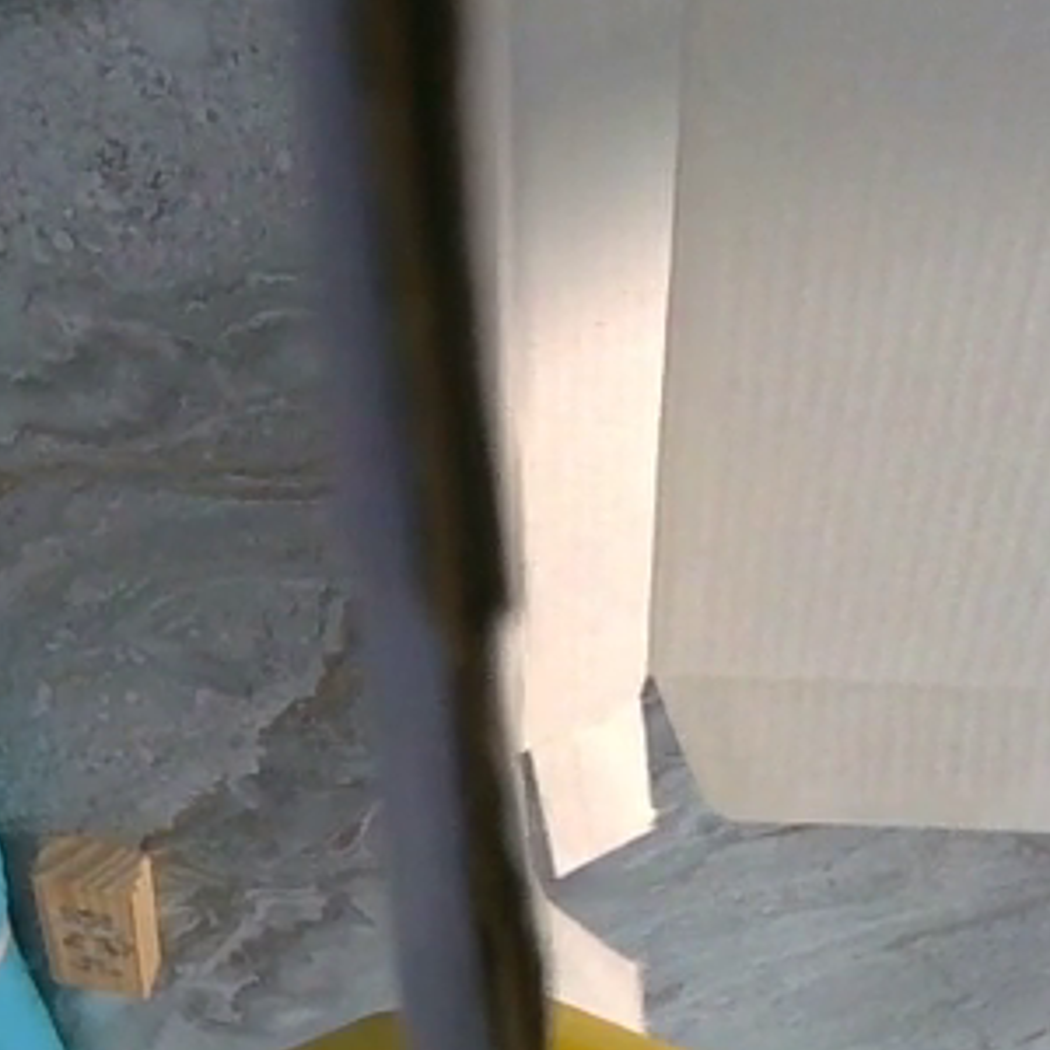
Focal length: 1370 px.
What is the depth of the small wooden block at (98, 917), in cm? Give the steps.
Actual size ≈ 3.3 cm
Endpoints: (40, 917), (155, 917)
Size in pixels = 155 - 40 = 115 px
Distance from the camera = focal length * actual size / size in pixels = 1370 * 3.3 / 115 = 39.3 cm
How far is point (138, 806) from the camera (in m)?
0.36
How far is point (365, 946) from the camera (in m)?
0.40
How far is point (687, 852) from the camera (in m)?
0.34
